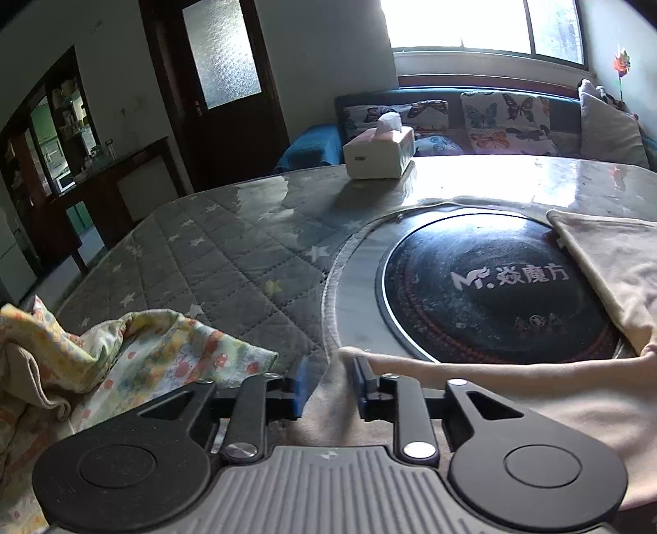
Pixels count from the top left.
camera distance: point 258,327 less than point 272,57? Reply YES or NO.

YES

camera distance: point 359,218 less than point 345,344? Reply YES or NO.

NO

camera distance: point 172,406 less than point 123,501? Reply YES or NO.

NO

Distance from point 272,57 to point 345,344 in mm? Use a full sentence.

The distance of point 345,344 from point 272,57 is about 2046mm.

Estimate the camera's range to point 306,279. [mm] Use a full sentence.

The distance from the camera to point 306,279 is 273mm.

